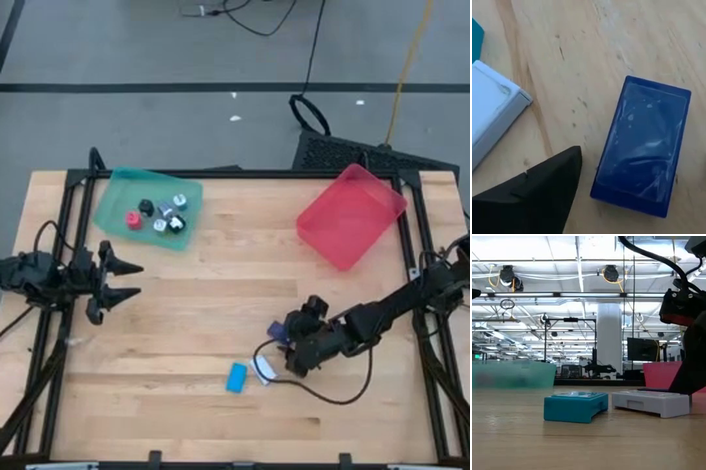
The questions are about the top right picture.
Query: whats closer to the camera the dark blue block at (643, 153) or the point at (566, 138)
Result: the dark blue block at (643, 153)
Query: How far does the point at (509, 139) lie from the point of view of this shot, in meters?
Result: around 0.125 meters
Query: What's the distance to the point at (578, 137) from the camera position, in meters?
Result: around 0.118 meters
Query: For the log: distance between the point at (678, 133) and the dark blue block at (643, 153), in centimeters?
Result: around 1.8 centimeters
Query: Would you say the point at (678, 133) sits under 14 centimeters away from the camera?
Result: yes
